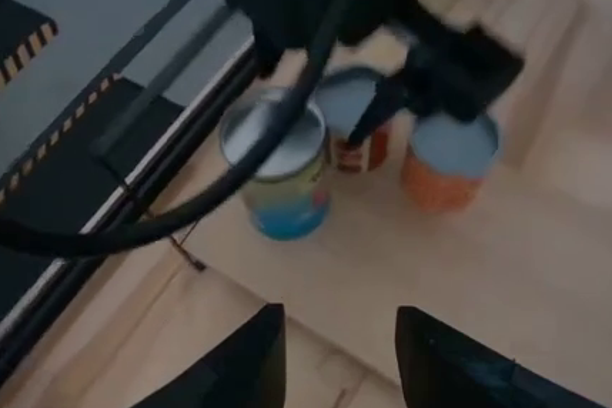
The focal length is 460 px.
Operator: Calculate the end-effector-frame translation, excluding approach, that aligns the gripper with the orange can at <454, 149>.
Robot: Right: 91 mm / up: 13 mm
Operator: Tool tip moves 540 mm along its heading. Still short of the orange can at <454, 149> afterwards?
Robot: Nope
